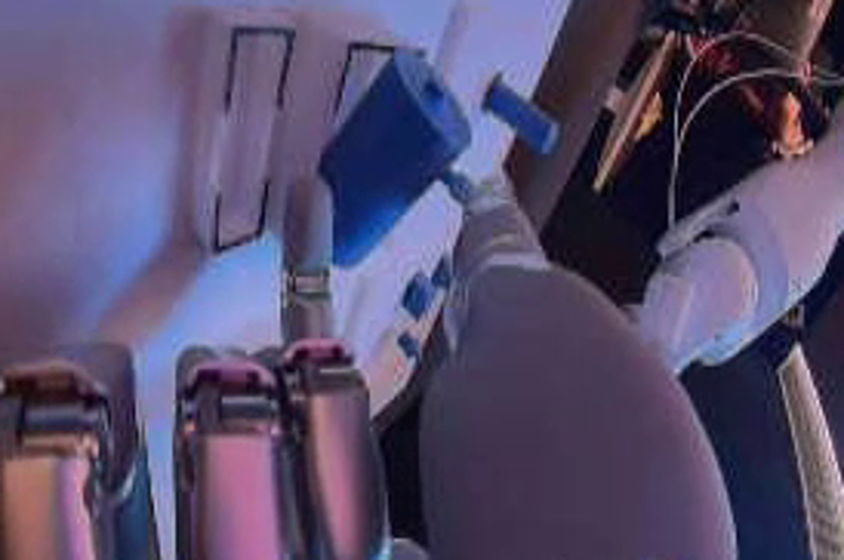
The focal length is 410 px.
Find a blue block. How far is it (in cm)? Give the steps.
Position in the image: (392, 158)
Edge pixels: (339, 127), (424, 193)
Size in pixels = √((424 - 339)² + (193 - 127)²) = 108 px
True size ≈ 3.0 cm
Distance = focal length · true size / size in pixels = 410 · 3.0 / 108 = 11.4 cm
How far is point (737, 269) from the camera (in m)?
0.28
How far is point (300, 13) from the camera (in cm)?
10.8
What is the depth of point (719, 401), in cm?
162.0
